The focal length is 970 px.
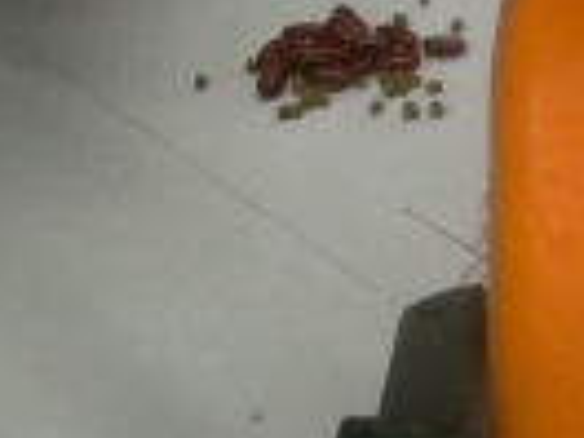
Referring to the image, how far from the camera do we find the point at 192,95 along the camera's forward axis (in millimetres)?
332

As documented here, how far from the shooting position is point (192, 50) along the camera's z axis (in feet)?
1.144

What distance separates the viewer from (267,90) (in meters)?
0.322

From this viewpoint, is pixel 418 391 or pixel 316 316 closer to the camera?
pixel 418 391

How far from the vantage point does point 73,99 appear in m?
0.342

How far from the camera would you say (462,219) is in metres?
0.270

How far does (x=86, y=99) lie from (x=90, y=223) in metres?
0.059

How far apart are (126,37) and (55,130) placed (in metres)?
0.049

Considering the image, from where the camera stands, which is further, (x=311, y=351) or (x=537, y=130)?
(x=311, y=351)

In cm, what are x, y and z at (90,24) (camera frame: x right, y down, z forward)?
(-6.8, -6.8, 37.0)

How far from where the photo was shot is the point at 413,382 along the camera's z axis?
3.35 inches

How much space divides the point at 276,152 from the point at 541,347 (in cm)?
22.4

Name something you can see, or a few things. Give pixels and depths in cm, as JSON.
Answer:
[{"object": "beans", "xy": [334, 50], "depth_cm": 32.4}]

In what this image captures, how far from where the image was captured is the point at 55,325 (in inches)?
10.77

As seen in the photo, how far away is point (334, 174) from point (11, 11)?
0.157 m

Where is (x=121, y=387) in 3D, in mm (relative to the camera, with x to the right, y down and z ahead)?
(-42, 43, 254)

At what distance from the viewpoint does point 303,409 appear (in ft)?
0.779
